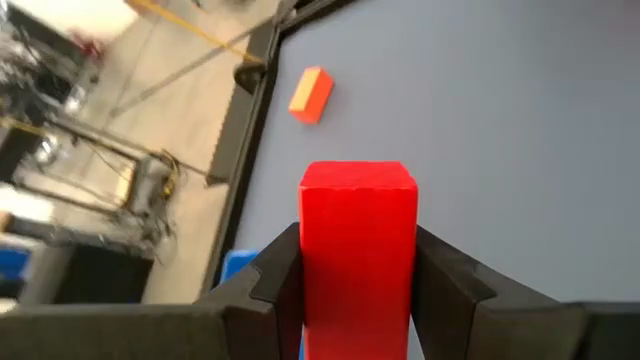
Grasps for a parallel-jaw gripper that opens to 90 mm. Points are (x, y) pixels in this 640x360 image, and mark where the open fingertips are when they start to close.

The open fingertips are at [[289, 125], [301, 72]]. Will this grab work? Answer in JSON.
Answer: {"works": false, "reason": "misses"}

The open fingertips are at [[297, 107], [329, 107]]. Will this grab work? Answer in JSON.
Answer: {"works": true}

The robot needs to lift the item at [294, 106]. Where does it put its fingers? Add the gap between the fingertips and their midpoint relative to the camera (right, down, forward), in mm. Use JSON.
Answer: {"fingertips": [[290, 120], [327, 116]], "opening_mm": 62, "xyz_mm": [-18, -80, 403]}

